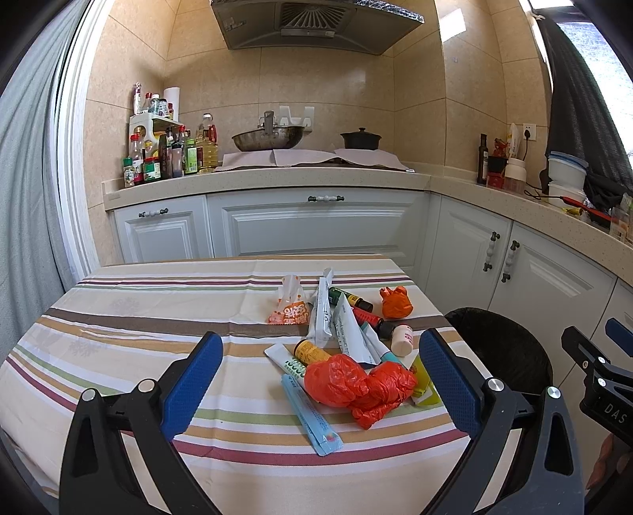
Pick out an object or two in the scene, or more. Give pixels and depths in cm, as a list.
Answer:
- striped cloth [237, 432]: 16.4 cm
- striped table [118, 316]: 28.7 cm

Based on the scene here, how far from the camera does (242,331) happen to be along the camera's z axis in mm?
293

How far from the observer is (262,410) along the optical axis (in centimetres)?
19.0

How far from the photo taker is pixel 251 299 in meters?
0.364

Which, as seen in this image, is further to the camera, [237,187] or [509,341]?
[237,187]

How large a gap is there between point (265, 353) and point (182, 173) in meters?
0.800

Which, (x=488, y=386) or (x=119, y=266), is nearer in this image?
(x=488, y=386)

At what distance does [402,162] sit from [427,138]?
0.268 m

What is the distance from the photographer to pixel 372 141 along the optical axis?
963 mm

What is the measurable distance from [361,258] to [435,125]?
81.7 cm

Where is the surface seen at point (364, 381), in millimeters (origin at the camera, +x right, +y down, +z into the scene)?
(35, 92, 176)

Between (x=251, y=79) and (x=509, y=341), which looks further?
(x=251, y=79)

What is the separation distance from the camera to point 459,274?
0.726m

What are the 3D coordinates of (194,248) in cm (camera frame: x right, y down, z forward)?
(-43.0, -6.1, 75.2)

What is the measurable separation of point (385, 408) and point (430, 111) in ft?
3.853

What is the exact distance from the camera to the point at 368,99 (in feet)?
3.708

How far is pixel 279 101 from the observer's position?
1065 mm

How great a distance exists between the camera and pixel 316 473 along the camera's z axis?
0.134 m
